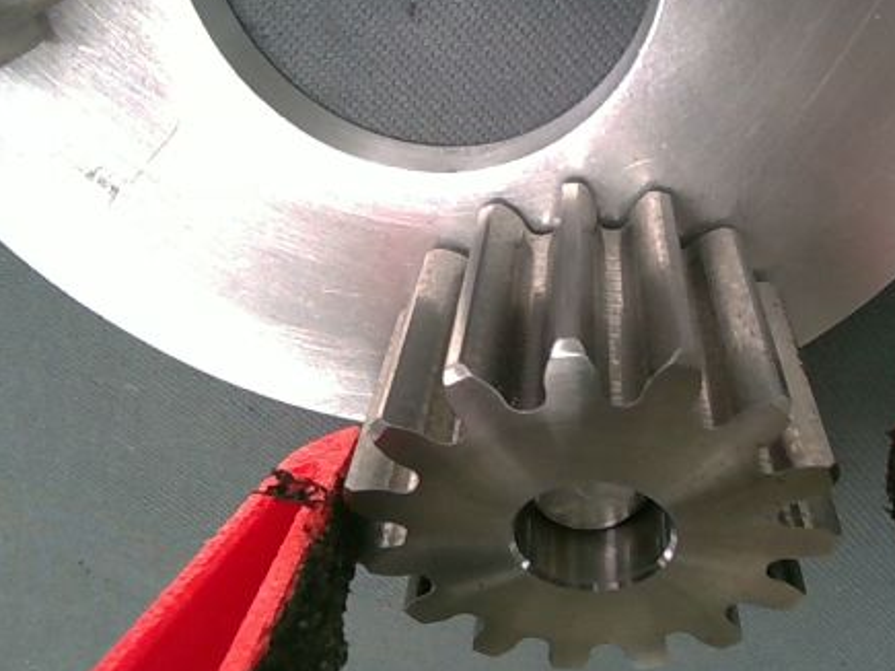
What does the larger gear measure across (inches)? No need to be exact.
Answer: 2 inches
